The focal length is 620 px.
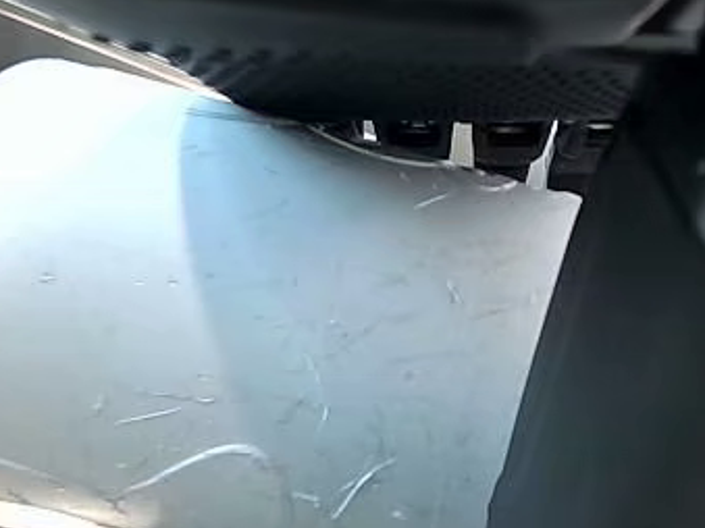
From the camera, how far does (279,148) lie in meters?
0.094

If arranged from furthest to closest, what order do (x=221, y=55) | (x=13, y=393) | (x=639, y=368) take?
(x=13, y=393)
(x=221, y=55)
(x=639, y=368)

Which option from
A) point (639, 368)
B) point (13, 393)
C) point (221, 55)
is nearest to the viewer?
point (639, 368)

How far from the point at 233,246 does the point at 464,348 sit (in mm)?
35

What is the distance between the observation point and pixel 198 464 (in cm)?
9.2

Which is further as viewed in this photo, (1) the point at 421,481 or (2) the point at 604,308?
(1) the point at 421,481

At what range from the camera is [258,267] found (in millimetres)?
91

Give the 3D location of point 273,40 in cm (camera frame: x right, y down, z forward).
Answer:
(-0.7, -2.2, 6.4)

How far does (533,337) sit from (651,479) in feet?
0.119

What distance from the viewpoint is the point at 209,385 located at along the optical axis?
0.297 feet

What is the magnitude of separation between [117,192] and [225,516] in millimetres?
49

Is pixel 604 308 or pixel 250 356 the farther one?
pixel 250 356

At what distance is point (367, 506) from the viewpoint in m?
0.089

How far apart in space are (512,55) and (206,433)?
0.065 metres

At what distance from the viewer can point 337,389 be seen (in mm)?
88

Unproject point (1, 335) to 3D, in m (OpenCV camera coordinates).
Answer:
(-0.047, 0.010, 0.093)

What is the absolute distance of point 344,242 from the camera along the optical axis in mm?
90

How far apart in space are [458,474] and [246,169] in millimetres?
53

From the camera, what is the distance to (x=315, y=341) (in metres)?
0.089

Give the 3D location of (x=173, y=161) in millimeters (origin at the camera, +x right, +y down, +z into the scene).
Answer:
(-24, -14, 93)

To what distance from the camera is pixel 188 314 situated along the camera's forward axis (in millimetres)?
91

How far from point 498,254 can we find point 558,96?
0.084ft
